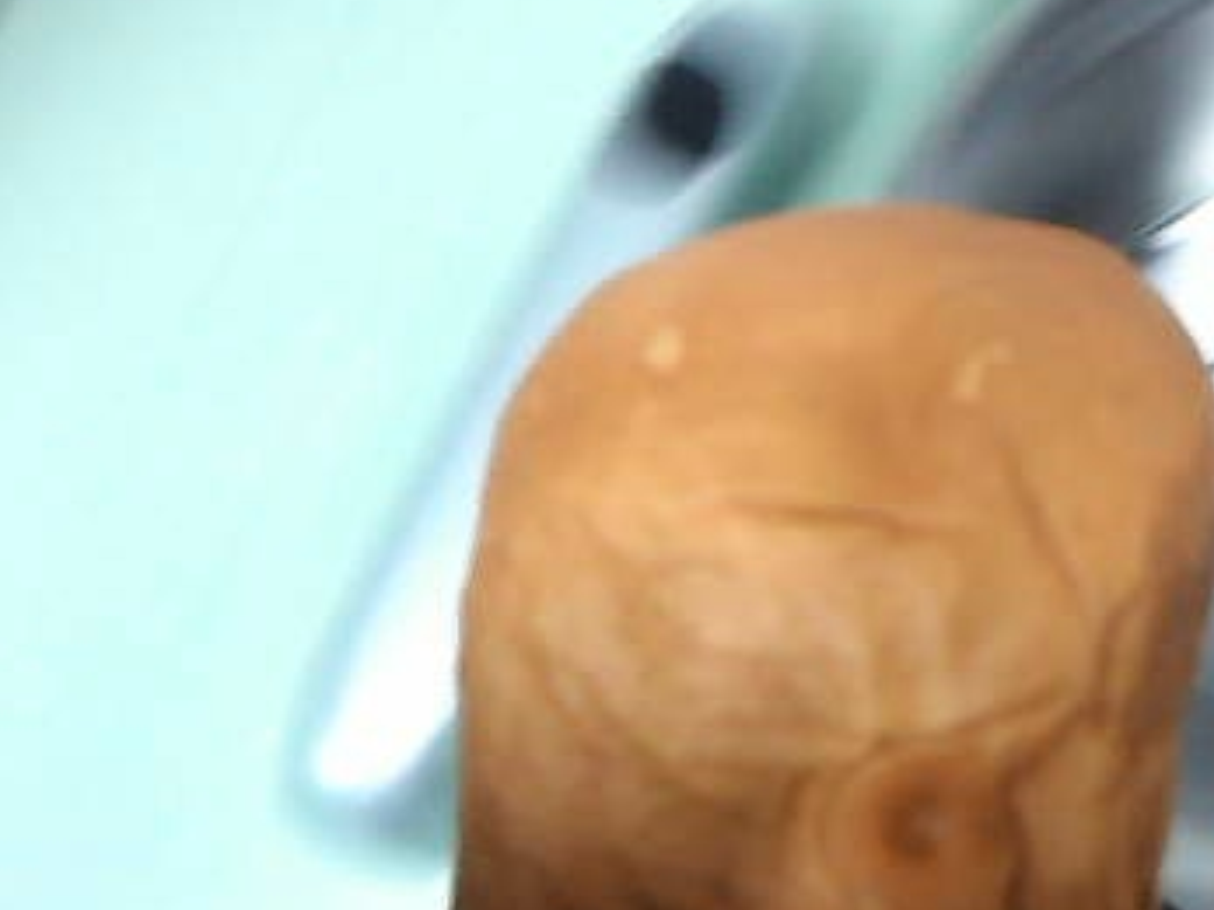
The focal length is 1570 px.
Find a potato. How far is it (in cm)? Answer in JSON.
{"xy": [827, 806], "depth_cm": 8.4}
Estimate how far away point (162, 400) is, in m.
0.274
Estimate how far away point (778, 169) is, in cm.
23.3
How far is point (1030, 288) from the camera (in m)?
0.092
